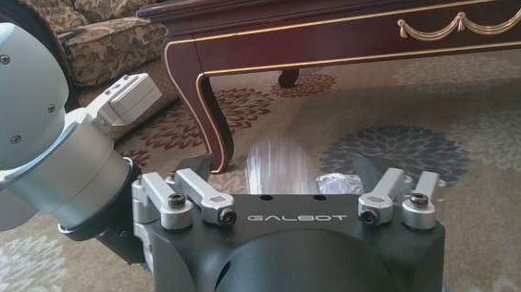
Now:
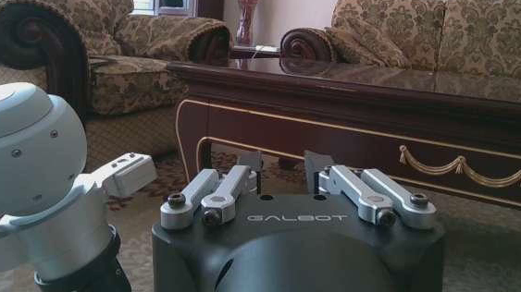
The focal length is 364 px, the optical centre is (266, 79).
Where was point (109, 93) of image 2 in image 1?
[90, 63]
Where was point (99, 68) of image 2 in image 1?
[70, 40]
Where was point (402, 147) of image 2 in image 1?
[399, 21]
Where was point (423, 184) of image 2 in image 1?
[428, 52]
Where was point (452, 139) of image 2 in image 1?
out of view
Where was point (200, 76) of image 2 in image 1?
[175, 13]
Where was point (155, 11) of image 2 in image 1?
out of view
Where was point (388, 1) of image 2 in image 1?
out of view
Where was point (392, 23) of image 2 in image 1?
out of view
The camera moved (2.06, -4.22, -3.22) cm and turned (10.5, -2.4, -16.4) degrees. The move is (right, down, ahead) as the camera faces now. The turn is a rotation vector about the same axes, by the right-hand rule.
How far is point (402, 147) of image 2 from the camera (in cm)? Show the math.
In image 1: (399, 21)
Lens distortion: small
Without the rotation = (399, 21) rotated by (-10.5, 2.4, 16.4) degrees = (418, 129)
Parallax in y = 129 - 147 = -18 px
Pixels from centre = 129 - 79 = 50 px
Depth = (focal length · move down - pixels from centre · move ahead) / parallax = (364 · (-4.22) - 50 · (-3.22)) / (-18) = (-1536.08 - (-161)) / (-18) = -1375.08 / (-18) = 76.4 cm
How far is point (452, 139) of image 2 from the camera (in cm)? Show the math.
In image 1: out of view, so can't triangulate
Estimated depth ≈ 71.3 cm
